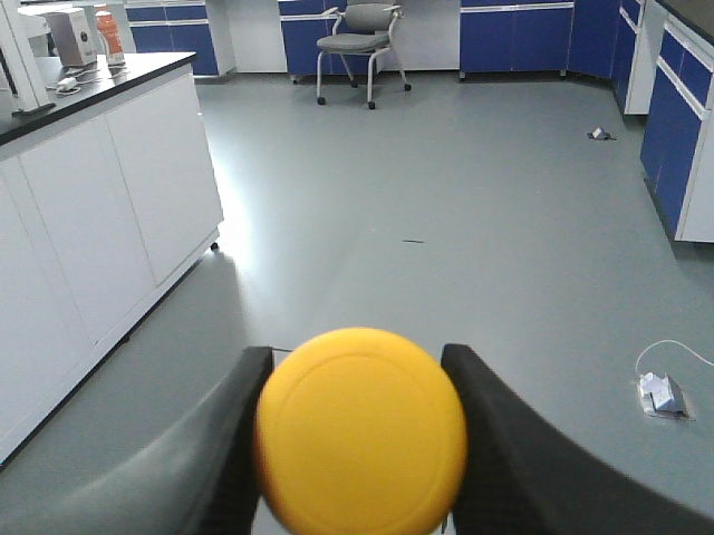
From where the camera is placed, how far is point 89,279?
1645 millimetres

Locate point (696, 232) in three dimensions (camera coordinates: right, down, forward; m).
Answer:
(1.187, -0.058, 1.934)

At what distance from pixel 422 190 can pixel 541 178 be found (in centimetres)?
57.9

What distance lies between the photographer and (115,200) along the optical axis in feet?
5.660

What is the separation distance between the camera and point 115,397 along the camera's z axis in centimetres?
160.9

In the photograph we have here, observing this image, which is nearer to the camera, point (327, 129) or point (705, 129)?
point (705, 129)

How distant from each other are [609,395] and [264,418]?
1.566 m

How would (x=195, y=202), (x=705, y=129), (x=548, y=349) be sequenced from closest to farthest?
(x=548, y=349) < (x=705, y=129) < (x=195, y=202)

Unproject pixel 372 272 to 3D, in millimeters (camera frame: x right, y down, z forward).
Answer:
(61, 89, 2082)

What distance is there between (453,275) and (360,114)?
7.156ft

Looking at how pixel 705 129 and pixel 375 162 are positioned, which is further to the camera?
pixel 375 162

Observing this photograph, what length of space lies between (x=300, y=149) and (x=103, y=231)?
179.6 centimetres

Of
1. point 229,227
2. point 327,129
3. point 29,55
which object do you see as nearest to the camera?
point 29,55

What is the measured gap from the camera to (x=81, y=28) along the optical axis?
1.912 meters

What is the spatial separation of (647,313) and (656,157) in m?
0.866

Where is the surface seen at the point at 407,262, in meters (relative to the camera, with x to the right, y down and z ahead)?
(0.200, 0.052, 2.122)

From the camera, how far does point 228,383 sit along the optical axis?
9.9 centimetres

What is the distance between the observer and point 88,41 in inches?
76.63

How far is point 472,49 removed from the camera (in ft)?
13.941

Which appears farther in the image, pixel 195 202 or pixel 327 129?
pixel 327 129

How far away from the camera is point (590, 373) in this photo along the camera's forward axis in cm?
153.4

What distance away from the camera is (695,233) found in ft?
6.352

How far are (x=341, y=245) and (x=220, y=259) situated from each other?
502 millimetres
